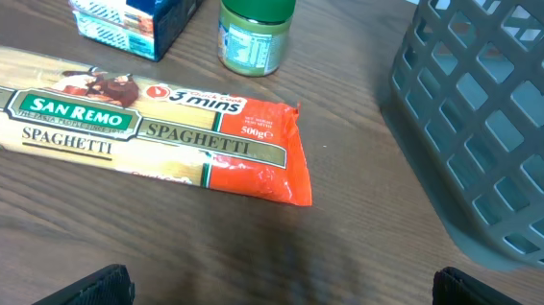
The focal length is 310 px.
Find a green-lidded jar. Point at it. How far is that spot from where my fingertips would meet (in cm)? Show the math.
Where the fingertips would meet: at (279, 282), depth ≈ 9.5 cm
Green-lidded jar: at (255, 19), depth ≈ 26.2 cm
Forward = object depth - fingertip depth = 26.2 - 9.5 = 16.7 cm
Right of the fingertips ≈ -2.2 cm
Down from the fingertips ≈ -16.3 cm
Total distance = √(forward² + right² + down²) = √(16.7² + (-2.2)² + (-16.3)²) = 23.4 cm
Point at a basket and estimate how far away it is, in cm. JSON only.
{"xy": [489, 73], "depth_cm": 20.2}
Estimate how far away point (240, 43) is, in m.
0.28
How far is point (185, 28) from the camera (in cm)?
33.5
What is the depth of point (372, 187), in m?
0.27
